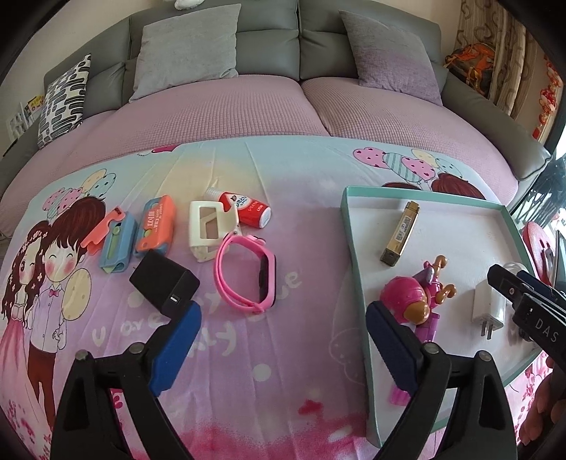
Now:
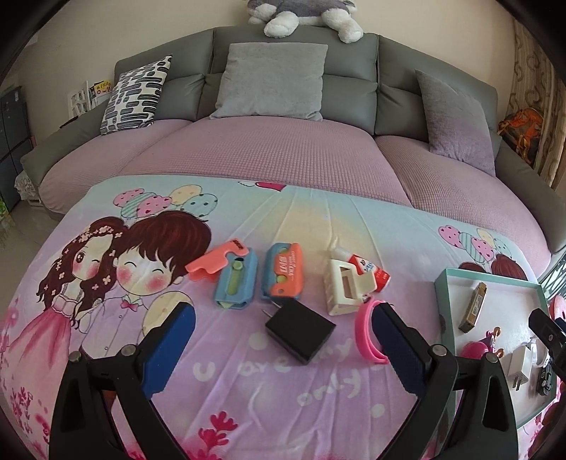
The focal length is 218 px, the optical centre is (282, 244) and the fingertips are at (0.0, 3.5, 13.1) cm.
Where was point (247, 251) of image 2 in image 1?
[123, 215]
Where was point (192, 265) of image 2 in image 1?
[85, 241]
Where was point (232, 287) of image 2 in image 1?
[111, 251]
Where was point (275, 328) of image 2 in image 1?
[134, 283]
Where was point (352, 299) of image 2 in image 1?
[213, 239]
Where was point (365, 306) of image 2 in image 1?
[219, 243]
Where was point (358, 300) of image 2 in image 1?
[219, 239]
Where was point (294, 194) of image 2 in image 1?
[183, 150]
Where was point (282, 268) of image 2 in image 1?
[149, 222]
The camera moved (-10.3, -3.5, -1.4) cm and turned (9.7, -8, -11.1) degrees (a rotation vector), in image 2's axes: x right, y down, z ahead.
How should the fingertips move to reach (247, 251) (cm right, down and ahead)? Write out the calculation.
In image 1: (123, 215)
Lens distortion: too large to triangulate
Depth ≈ 23.6 cm
Right of the camera = (x − centre x) × depth / focal length = (247 − 282) × 23.6 / 218 = -3.8 cm
Down from the camera = (y − centre y) × depth / focal length = (251 − 244) × 23.6 / 218 = 0.8 cm
From the fingertips = (right, down, depth) − fingertips = (-3.8, 0.8, 23.6) − (0.0, 3.5, 13.1) = (-3.8, -2.7, 10.5) cm
Between the fingers? no
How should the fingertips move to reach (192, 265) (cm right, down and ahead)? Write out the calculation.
In image 1: (85, 241)
Lens distortion: too large to triangulate
Depth ≈ 21.7 cm
Right of the camera ≈ -9.5 cm
Down from the camera ≈ 2.3 cm
From the fingertips = (right, down, depth) − fingertips = (-9.5, 2.3, 21.7) − (0.0, 3.5, 13.1) = (-9.5, -1.2, 8.6) cm
Between the fingers? no
